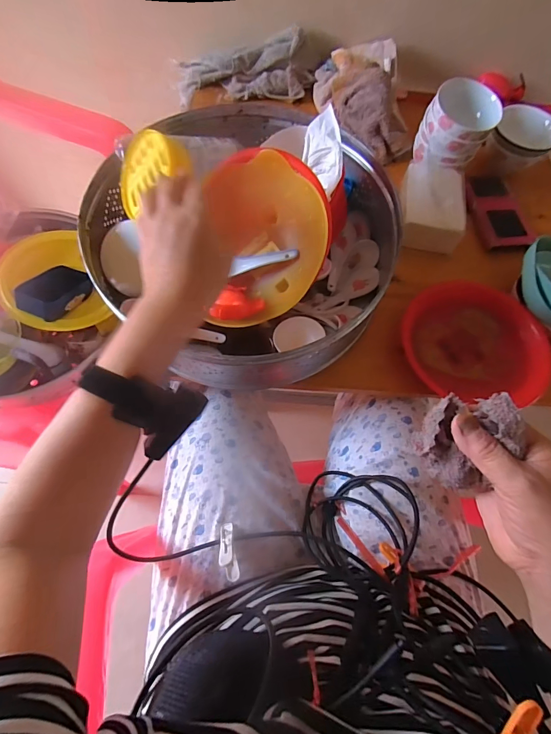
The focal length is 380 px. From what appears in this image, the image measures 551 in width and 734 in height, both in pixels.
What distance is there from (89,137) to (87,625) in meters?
0.755

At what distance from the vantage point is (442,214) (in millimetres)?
534

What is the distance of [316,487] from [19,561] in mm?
351

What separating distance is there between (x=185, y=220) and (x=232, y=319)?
0.355ft

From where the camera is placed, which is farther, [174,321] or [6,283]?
[6,283]

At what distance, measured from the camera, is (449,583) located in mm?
429

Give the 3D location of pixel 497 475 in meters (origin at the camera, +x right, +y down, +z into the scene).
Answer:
(0.160, 0.078, 0.270)

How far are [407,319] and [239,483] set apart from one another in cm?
30.6

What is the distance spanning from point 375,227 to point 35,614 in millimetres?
557

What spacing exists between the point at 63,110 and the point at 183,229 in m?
0.558

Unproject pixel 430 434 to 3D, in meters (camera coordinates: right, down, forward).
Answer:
(0.123, 0.053, 0.297)

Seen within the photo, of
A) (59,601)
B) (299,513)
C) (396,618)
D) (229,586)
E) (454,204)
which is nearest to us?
(59,601)

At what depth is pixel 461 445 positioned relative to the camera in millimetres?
286

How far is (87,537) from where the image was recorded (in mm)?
291

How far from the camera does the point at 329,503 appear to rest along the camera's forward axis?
0.486 m

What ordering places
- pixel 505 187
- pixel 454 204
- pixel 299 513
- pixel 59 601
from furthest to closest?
pixel 505 187, pixel 454 204, pixel 299 513, pixel 59 601

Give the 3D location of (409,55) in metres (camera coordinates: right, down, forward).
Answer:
(0.266, -0.617, 0.743)

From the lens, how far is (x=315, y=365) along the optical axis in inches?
18.91

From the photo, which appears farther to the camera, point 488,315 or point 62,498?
point 488,315

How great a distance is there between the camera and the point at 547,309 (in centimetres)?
49.5

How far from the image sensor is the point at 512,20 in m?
1.158

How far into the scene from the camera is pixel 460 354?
51.4 centimetres

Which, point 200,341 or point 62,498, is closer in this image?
point 62,498
